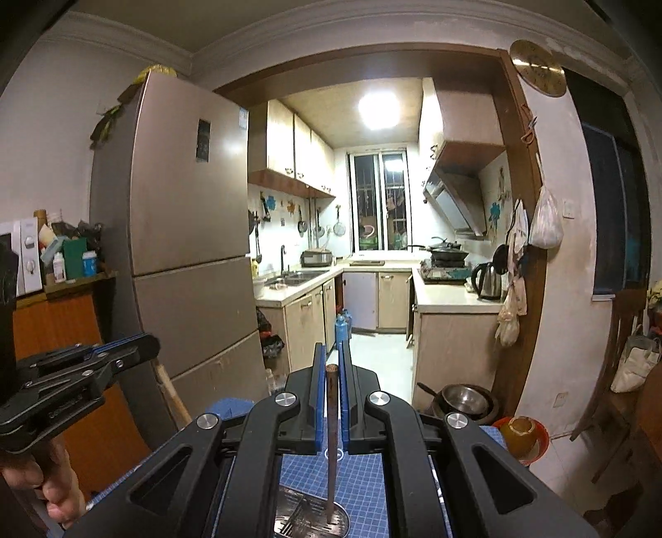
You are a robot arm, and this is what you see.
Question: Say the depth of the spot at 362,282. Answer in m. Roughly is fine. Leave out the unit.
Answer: 2.81

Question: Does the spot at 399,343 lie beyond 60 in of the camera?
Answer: Yes

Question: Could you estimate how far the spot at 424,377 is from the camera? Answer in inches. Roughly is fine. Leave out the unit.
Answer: 53

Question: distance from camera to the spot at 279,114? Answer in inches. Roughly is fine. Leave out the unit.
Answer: 66

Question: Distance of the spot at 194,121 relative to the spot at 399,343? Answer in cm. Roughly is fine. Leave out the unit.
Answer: 259

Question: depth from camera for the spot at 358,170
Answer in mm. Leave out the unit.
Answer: 3106

